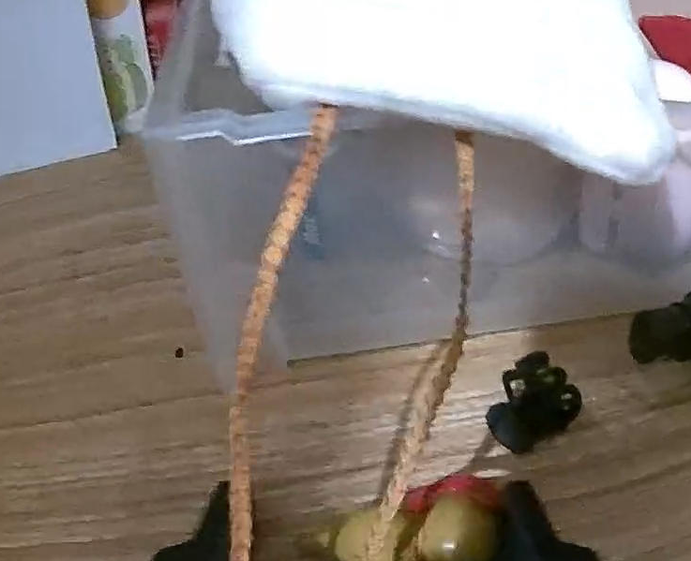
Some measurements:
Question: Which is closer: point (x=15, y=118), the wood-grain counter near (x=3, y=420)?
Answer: The wood-grain counter near (x=3, y=420)

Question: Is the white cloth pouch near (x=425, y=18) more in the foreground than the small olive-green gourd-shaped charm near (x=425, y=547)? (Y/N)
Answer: Y

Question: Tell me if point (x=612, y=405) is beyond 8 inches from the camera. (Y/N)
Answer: N

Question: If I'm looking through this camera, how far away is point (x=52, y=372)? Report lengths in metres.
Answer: About 0.151 metres

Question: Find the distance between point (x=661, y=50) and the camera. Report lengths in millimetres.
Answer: About 164 millimetres

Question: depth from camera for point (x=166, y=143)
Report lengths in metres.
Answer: About 0.091 metres

